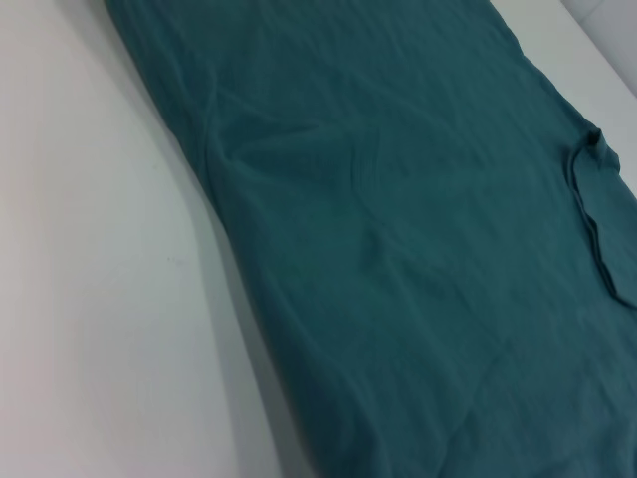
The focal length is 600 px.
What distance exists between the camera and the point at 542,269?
39.1 cm

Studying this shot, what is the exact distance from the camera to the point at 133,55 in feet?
0.95

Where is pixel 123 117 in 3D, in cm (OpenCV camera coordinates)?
(-8.2, -5.5, 26.5)

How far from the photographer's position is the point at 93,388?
0.19 m

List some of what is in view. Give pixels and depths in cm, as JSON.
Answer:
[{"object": "shirt", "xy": [398, 249], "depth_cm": 31.1}]

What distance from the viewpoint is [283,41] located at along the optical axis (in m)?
0.38

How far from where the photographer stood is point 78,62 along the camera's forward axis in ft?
0.88

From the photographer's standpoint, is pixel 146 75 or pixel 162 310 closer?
pixel 162 310

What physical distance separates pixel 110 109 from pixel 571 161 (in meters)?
0.41

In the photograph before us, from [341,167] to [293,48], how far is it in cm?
10.1

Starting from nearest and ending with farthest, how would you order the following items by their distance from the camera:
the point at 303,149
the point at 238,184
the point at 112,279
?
the point at 112,279 → the point at 238,184 → the point at 303,149

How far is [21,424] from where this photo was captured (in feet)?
0.56

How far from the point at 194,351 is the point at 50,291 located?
2.03 inches

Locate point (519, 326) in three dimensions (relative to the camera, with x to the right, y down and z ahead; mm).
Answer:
(114, 46, 336)

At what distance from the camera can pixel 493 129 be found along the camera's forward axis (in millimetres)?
480

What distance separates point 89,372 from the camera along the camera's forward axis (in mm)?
190

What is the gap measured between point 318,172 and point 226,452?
156 millimetres

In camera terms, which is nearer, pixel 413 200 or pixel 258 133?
pixel 258 133
